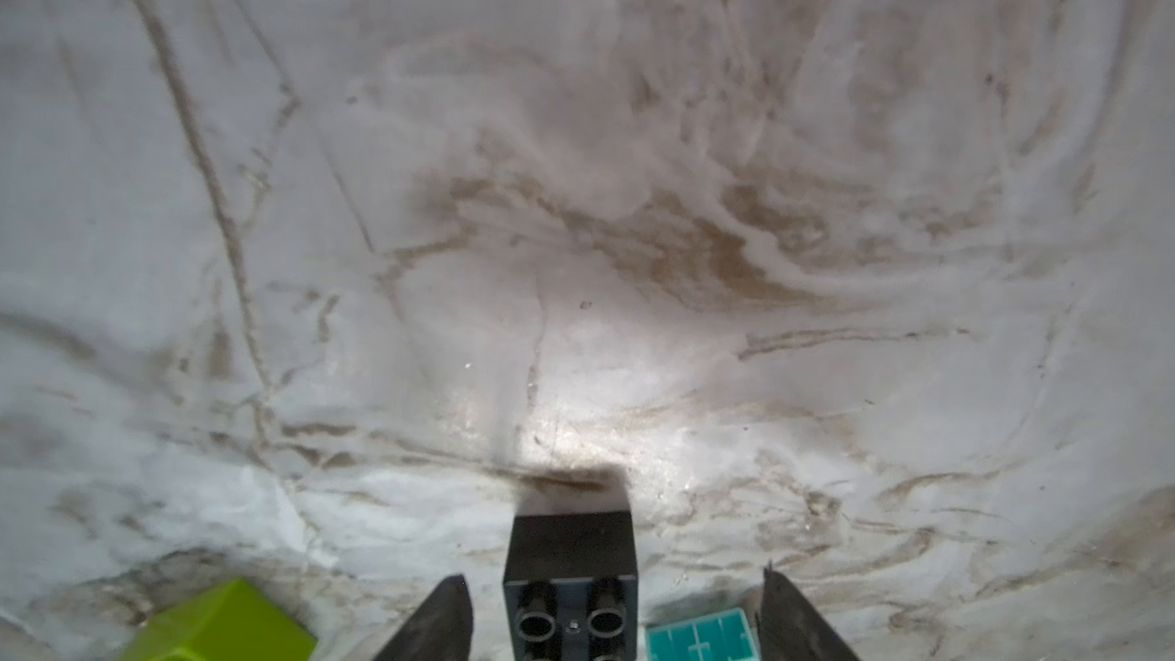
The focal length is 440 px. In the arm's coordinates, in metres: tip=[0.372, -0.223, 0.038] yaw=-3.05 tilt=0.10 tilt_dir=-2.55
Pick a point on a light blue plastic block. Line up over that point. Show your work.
Light blue plastic block: at (704, 652)
Where the gripper would land: (612, 560)
Error right in the picture ≈ 0.027 m
Error up in the picture ≈ -0.044 m
Picture right, in the arm's axes = (cos(yaw), sin(yaw)) = (cos(-3.05), sin(-3.05)) = (-0.996, -0.091)
Picture up, in the arm's axes = (-sin(yaw), cos(yaw)) = (0.091, -0.996)
Move = error right × picture right + error up × picture up = 0.027 × (-0.996, -0.091) + (-0.044) × (0.091, -0.996) = (-0.031, 0.041) m
Target = tip + move = (0.372, -0.223) + (-0.031, 0.041) = (0.341, -0.182) m
Distance to move = √((-0.031)² + 0.041²) = 0.051 m
Lined up to begin with (within 0.02 m)? 0.051 ≥ 0.02, so no
